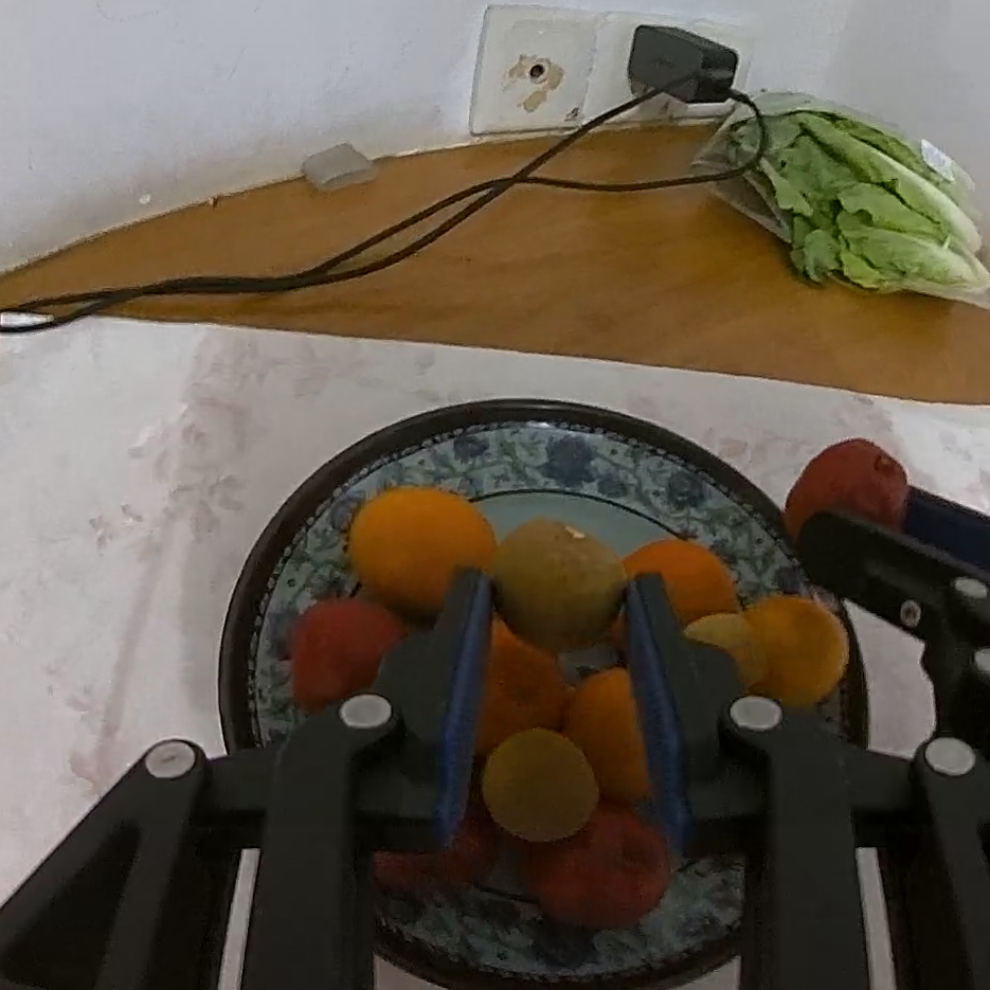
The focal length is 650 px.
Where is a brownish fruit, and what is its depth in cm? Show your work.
Pixel: (557, 575)
Edge pixels: (528, 640), (580, 530)
Size in pixels = √((580 − 528)² + (640 − 530)²) = 122 px
Actual size ≈ 2.3 cm
Distance = focal length × actual size ÷ size in pixels = 650 × 2.3 ÷ 122 = 12.3 cm
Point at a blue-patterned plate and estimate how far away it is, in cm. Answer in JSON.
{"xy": [622, 480], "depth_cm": 21.2}
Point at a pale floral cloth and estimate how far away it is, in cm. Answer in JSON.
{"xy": [46, 608], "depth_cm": 14.5}
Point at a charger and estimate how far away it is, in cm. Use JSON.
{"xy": [698, 68], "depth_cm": 36.3}
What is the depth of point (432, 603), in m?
0.149
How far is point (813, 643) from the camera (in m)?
0.151
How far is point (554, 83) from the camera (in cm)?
38.8
